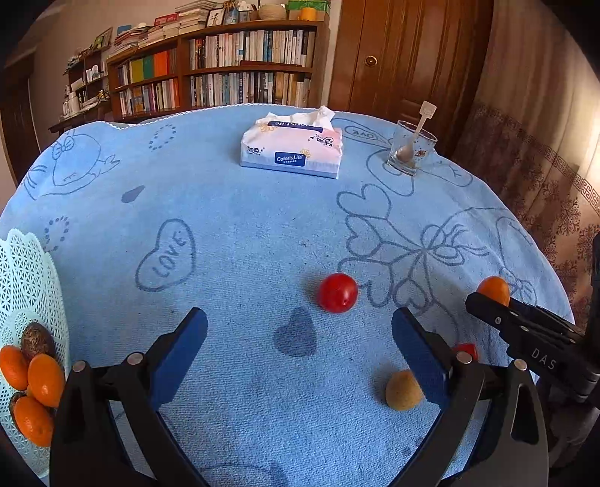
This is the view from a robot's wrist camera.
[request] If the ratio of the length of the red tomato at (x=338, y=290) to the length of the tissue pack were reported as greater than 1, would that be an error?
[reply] Yes.
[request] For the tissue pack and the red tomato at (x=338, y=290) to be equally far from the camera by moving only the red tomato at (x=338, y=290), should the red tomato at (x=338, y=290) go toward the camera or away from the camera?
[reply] Away from the camera.
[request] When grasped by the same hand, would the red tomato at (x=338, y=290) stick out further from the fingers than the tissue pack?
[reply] No.
